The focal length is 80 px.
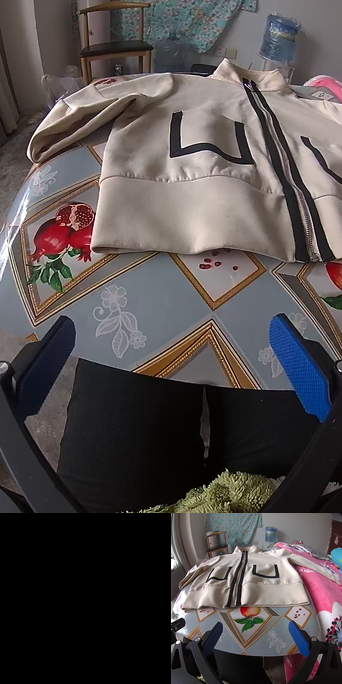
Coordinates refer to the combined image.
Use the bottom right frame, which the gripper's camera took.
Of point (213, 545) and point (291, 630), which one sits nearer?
point (291, 630)

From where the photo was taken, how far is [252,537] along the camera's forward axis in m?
1.571

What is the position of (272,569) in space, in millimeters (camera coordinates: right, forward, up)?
(79, 367, 137)

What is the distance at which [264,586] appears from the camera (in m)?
0.285

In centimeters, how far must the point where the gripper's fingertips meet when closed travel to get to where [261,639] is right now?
7.8

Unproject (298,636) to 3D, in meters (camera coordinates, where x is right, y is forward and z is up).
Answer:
(0.048, 0.075, -0.043)

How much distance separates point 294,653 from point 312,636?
2.73 inches

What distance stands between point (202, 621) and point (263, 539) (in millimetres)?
2122

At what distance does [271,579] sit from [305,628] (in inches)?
8.71

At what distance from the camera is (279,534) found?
148.6 centimetres

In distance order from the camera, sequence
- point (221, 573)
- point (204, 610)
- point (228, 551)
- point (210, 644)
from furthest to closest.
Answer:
1. point (228, 551)
2. point (221, 573)
3. point (204, 610)
4. point (210, 644)

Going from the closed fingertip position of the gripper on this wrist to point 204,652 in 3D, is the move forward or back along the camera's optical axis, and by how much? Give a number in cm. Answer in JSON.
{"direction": "back", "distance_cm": 7.8}

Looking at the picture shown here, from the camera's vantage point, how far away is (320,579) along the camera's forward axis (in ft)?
0.943

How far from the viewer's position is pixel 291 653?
14.8cm

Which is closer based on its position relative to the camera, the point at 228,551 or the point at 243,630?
the point at 243,630

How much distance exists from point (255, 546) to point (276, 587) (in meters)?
0.464

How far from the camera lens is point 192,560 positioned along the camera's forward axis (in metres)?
1.218

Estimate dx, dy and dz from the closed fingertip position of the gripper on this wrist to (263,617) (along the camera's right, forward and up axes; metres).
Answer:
(0.019, 0.091, -0.013)

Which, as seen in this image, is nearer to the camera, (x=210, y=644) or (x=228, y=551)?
(x=210, y=644)

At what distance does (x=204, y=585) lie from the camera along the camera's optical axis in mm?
291

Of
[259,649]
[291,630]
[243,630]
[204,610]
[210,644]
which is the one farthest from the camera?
[204,610]

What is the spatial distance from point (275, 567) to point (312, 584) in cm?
19.9

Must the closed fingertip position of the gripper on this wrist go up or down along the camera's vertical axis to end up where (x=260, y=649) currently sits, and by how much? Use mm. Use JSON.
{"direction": "down", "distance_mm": 79}

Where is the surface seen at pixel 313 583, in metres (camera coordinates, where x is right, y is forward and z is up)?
(0.248, 0.287, 0.067)

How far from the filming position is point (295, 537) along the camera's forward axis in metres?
1.514

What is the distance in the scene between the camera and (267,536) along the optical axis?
4.714ft

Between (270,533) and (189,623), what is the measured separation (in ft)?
6.467
